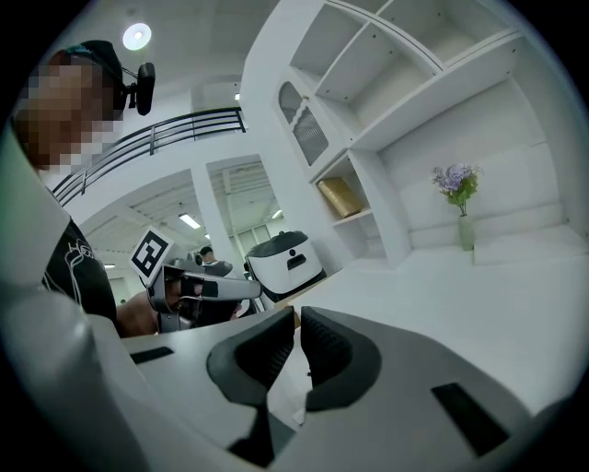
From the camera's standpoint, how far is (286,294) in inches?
39.73

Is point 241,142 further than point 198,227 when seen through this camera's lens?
No

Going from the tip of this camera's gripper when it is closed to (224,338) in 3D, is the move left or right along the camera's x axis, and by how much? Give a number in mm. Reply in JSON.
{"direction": "left", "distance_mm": 29}

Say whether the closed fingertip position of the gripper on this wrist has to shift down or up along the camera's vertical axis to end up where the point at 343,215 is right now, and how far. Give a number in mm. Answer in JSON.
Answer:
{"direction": "up", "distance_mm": 156}

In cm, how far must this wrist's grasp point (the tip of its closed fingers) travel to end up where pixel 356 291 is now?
46.6

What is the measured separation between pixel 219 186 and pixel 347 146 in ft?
9.09

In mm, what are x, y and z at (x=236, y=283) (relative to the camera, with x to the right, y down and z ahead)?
(-74, 58, 162)

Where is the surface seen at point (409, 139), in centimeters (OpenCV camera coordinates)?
(50.6, -43.1, 43.6)

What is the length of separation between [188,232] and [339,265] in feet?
15.06

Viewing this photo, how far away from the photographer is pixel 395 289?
383mm

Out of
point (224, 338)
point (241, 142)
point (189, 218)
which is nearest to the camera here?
point (224, 338)

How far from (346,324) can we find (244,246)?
152.28 inches

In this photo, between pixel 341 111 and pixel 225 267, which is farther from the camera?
pixel 225 267

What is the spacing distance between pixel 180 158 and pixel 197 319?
2293 mm

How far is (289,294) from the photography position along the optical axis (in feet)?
3.33

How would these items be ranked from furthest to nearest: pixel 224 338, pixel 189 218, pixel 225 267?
pixel 189 218
pixel 225 267
pixel 224 338

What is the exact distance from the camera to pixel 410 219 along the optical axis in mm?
574

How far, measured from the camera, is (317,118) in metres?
0.51

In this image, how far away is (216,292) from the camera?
0.490ft

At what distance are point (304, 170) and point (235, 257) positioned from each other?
132.2cm

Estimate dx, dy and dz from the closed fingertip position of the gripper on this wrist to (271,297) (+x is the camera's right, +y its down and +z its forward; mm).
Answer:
(-177, 414, 908)

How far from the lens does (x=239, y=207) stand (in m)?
3.71

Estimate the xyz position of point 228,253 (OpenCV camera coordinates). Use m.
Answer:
(-0.811, 0.208, 1.577)

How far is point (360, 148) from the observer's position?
506 millimetres

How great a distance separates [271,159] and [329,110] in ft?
4.28

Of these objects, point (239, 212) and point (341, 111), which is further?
point (239, 212)

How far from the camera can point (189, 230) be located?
362.9cm
